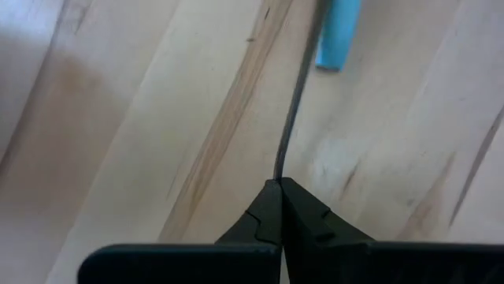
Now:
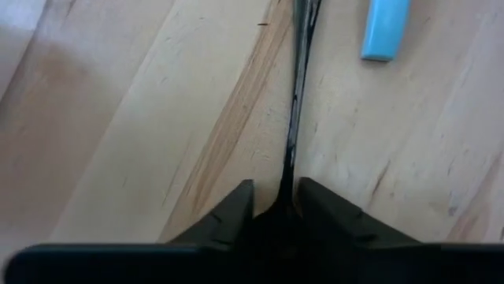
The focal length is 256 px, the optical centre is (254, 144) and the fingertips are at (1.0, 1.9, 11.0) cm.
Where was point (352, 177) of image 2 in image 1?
[327, 174]
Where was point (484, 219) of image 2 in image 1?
[437, 208]
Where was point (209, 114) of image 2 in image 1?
[204, 120]
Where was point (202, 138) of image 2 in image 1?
[199, 140]
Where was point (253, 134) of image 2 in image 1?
[242, 137]
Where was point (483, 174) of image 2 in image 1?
[438, 171]
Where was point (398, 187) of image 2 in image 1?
[366, 182]
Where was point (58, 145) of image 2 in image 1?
[76, 146]
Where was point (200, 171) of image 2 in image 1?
[197, 170]
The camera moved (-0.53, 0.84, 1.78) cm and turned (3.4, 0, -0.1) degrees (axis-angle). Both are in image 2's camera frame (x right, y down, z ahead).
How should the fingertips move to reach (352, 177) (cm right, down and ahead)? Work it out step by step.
In image 1: (327, 174)
Lens distortion: small
Corrected for the turn = (327, 174) rotated by (-3.4, 0, 0.1) degrees = (328, 190)
Shift in x = 328 - 352 = -24 px
Pixels from centre = 328 - 254 = 74 px
Depth = (focal length * move right - pixels from centre * move ahead) / shift = (256 * (-0.53) - 74 * 1.78) / (-24) = (-135.68 - 131.72) / (-24) = -267.4 / (-24) = 11.1 cm
Right of the camera = (x - centre x) * depth / focal length = (352 - 254) * 11.1 / 256 = 4.2 cm
Down from the camera = (y - centre y) * depth / focal length = (177 - 144) * 11.1 / 256 = 1.4 cm
Offset = (right, down, depth) - fingertips = (4.2, 1.4, 11.1) - (1.0, 1.9, 11.0) = (3.2, -0.5, 0.1) cm
Between the fingers? maybe
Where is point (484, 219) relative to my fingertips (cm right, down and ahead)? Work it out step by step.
In image 1: (437, 208)
Lens distortion: small
Corrected for the turn = (437, 208) rotated by (-3.4, 0, 0.1) degrees = (440, 225)
Shift in x = 440 - 484 = -44 px
Pixels from centre = 440 - 254 = 186 px
Depth = (focal length * move right - pixels from centre * move ahead) / shift = (256 * (-0.53) - 186 * 1.78) / (-44) = (-135.68 - 331.08) / (-44) = -466.76 / (-44) = 10.6 cm
Right of the camera: about 9.7 cm
Down from the camera: about 3.2 cm
Offset = (right, down, depth) - fingertips = (9.7, 3.2, 10.6) - (1.0, 1.9, 11.0) = (8.7, 1.3, -0.4) cm
Between the fingers? no
